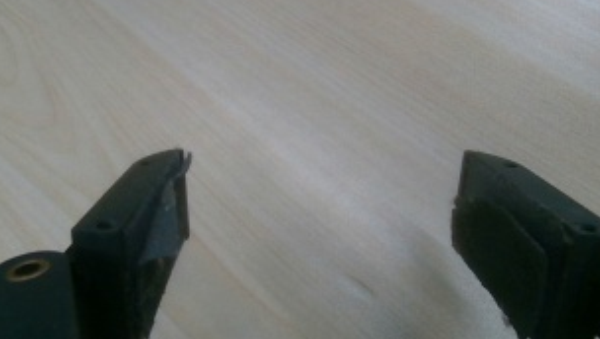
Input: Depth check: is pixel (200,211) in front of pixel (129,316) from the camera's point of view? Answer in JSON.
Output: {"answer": false}
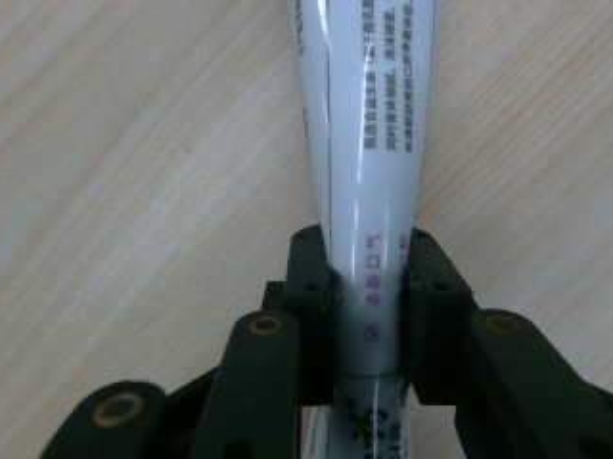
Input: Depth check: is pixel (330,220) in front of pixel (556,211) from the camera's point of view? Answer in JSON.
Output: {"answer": true}
